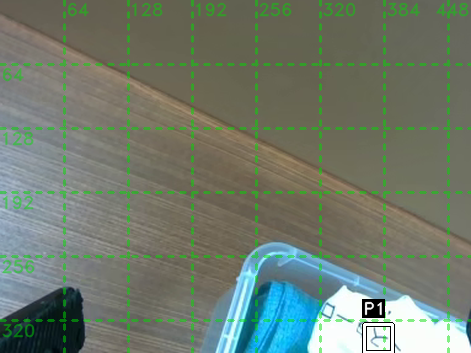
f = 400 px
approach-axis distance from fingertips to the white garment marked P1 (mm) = 134
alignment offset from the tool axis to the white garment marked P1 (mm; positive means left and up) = [-72, -167]
